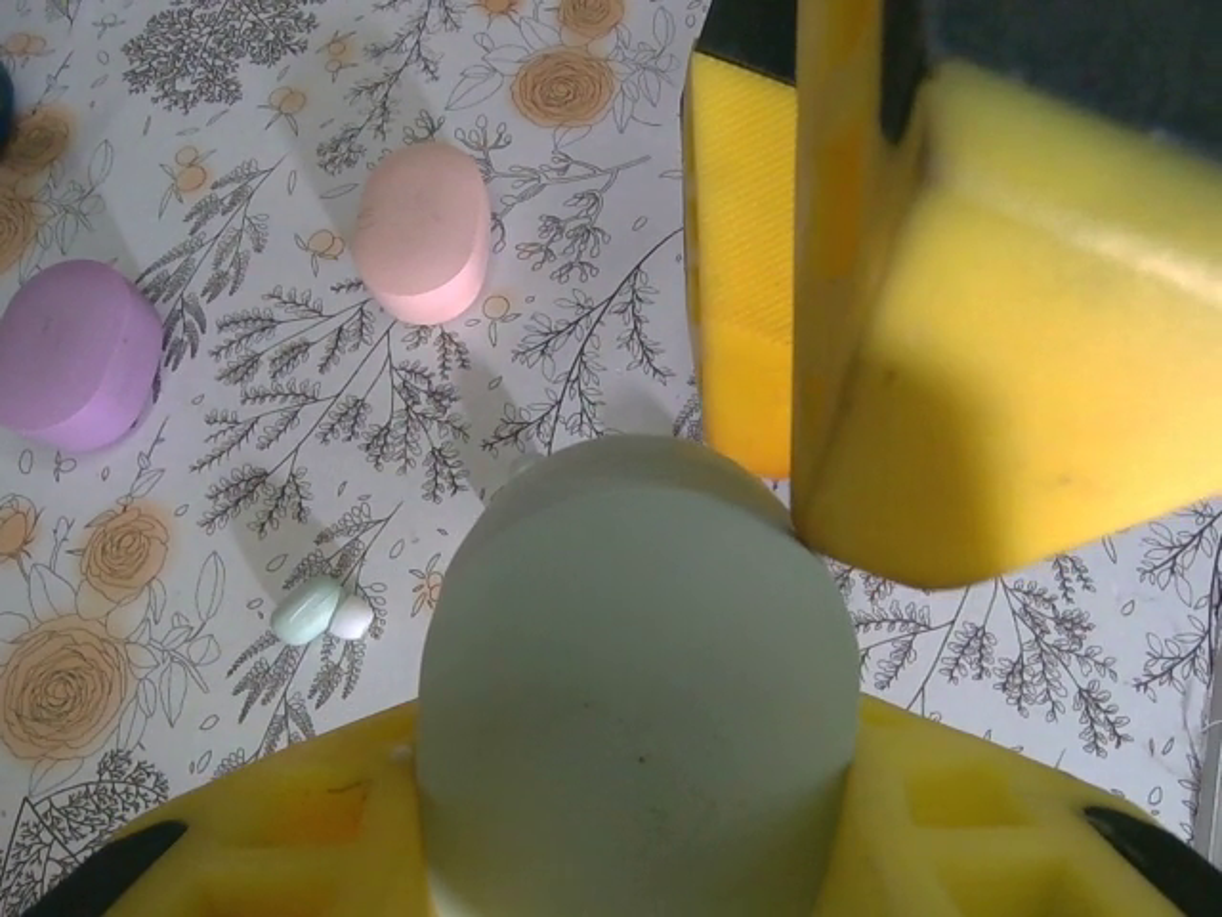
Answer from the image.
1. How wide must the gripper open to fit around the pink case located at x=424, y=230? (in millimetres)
Maybe 42 mm.
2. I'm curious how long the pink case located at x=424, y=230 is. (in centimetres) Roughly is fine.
Around 6 cm, longest side.
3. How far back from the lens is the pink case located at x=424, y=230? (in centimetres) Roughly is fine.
Around 23 cm.
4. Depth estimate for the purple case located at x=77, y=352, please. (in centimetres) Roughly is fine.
Maybe 22 cm.
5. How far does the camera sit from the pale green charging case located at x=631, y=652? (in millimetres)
The depth is 63 mm.
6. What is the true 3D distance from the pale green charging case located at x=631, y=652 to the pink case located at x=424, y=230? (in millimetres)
roughly 200 mm
